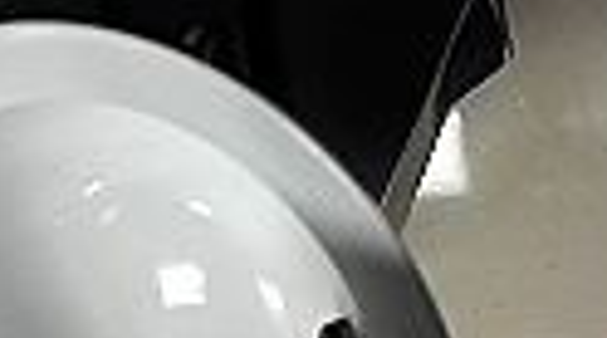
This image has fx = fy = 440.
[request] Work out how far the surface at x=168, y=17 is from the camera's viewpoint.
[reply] about 19.9 in
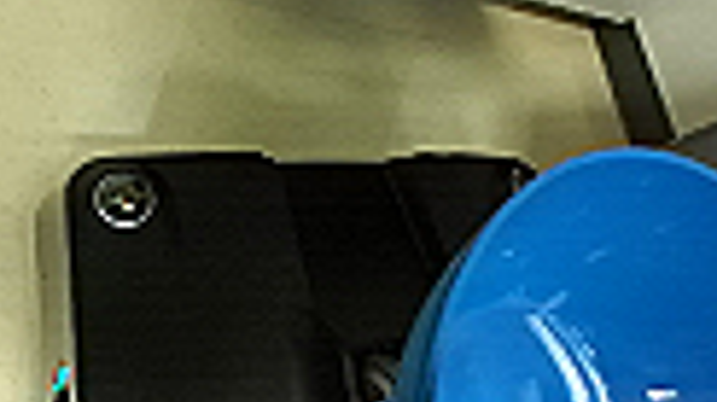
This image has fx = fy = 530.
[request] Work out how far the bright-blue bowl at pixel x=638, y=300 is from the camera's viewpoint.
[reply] about 7.4 in
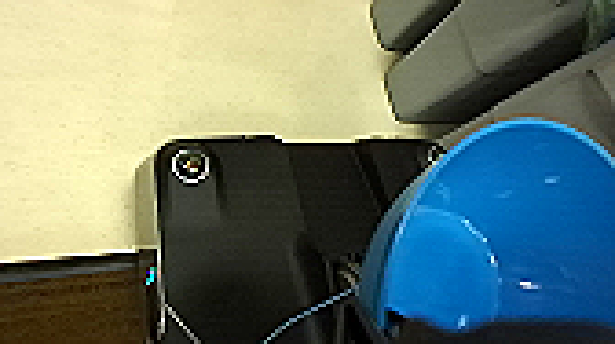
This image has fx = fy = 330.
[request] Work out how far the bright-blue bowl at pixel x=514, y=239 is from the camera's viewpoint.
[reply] about 7.7 in
